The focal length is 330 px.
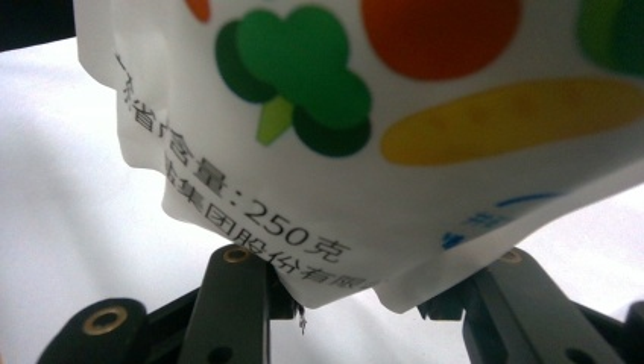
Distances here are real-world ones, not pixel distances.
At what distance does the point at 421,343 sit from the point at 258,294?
3.45 inches

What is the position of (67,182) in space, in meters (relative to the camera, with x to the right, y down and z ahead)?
(-0.140, 0.000, 0.180)

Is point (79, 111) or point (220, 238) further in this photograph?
point (79, 111)

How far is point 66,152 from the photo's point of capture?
0.198 m

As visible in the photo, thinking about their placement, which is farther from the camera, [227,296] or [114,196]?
[114,196]

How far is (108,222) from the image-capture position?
16.0 cm

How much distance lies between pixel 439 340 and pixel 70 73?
0.321 metres

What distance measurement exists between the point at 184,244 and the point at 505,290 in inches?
5.24

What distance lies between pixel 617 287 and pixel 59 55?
1.365 ft

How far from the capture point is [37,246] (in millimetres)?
153

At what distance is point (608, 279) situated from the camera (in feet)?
0.471

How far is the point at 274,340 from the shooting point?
124mm

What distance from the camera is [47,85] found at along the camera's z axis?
0.253m

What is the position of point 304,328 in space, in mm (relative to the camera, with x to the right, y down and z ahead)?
(-6, 56, 127)

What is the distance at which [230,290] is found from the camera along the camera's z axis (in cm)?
6.5

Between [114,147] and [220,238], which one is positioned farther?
[114,147]

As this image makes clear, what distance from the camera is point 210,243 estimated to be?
0.500 ft

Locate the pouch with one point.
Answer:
(365,143)
